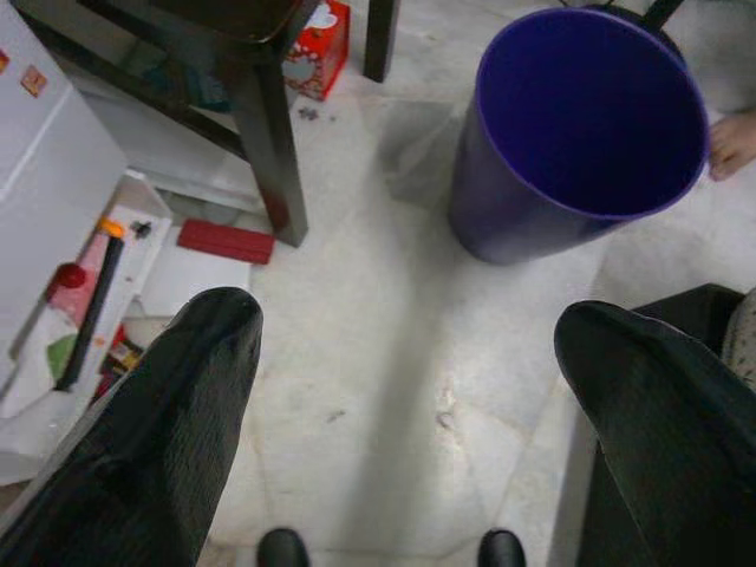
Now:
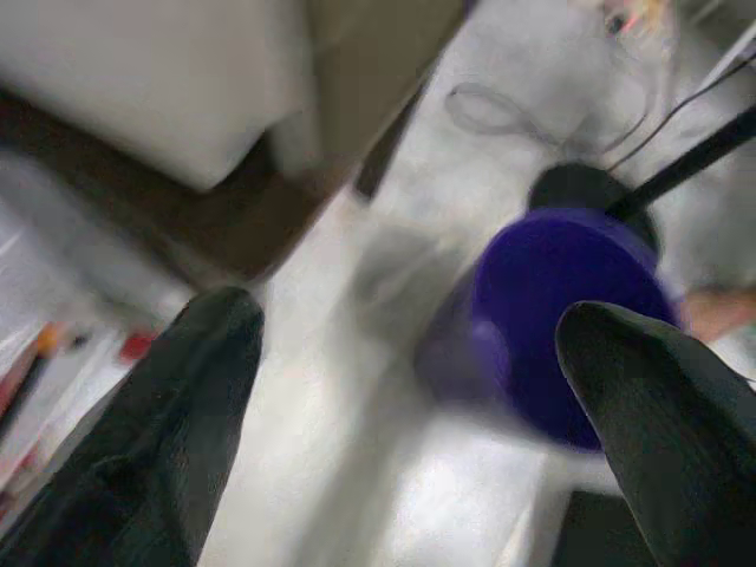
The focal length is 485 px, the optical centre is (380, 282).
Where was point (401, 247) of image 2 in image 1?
[418, 117]
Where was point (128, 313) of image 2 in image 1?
[178, 202]
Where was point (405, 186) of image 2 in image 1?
[413, 60]
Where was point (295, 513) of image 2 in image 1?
[359, 360]
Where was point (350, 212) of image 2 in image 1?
[365, 94]
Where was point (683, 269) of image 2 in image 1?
[714, 96]
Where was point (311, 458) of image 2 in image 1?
[365, 313]
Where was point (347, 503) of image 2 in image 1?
[405, 348]
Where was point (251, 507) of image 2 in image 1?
[318, 359]
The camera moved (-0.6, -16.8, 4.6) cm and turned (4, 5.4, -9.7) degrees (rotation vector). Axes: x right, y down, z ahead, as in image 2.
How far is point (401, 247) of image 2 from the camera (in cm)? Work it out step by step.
Match in image 1: (418, 117)
Lens distortion: small
Corrected for the turn = (418, 117) rotated by (-4, -5.4, 9.7) degrees = (396, 159)
Parallax in y = 159 - 247 = -88 px
Pixels from centre = 159 - 282 = -123 px
Depth = (focal length * move down - pixels from centre * move ahead) / parallax = (485 * (-16.8) - (-123) * 4.6) / (-88) = (-8148 - (-565.8)) / (-88) = -7582.2 / (-88) = 86.2 cm
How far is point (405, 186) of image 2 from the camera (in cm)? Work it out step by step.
Match in image 1: (413, 60)
Lens distortion: small
Corrected for the turn = (413, 60) rotated by (-4, -5.4, 9.7) degrees = (400, 105)
Parallax in y = 105 - 186 = -81 px
Pixels from centre = 105 - 282 = -177 px
Depth = (focal length * move down - pixels from centre * move ahead) / parallax = (485 * (-16.8) - (-177) * 4.6) / (-81) = (-8148 - (-814.2)) / (-81) = -7333.8 / (-81) = 90.5 cm
